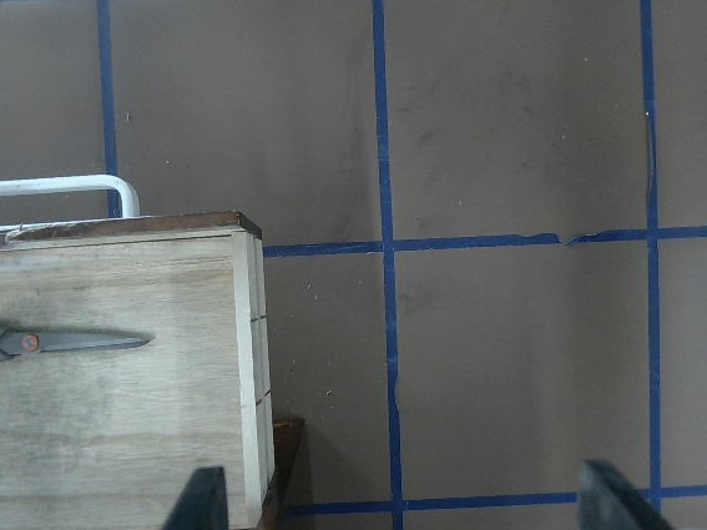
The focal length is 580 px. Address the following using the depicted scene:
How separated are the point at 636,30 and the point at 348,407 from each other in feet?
1.40

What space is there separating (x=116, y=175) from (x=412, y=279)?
28.2 centimetres

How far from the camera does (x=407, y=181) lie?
20.53 inches

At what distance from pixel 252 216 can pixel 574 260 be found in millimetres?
294

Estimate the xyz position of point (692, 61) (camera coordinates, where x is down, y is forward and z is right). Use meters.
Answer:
(-0.182, 0.518, 0.304)

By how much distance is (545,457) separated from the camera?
533 millimetres

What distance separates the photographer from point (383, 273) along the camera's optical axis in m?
0.53

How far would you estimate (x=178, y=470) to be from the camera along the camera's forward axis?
40.1cm

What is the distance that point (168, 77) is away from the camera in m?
0.52

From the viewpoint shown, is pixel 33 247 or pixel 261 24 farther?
pixel 261 24

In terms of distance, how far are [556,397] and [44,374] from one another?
0.42m

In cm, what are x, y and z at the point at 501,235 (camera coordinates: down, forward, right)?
(-2.7, 52.4, 13.4)

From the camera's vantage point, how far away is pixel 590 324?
528 millimetres

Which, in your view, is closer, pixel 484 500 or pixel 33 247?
pixel 33 247

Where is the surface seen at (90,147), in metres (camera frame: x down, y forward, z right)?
(-0.105, 0.520, -0.236)

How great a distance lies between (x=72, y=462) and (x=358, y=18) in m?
0.42

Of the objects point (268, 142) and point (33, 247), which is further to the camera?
point (268, 142)

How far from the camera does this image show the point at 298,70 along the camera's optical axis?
51.7cm

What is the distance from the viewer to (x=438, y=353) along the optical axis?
528 millimetres

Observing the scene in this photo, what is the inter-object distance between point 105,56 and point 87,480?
1.169ft

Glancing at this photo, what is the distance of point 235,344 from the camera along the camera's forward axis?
0.41 meters
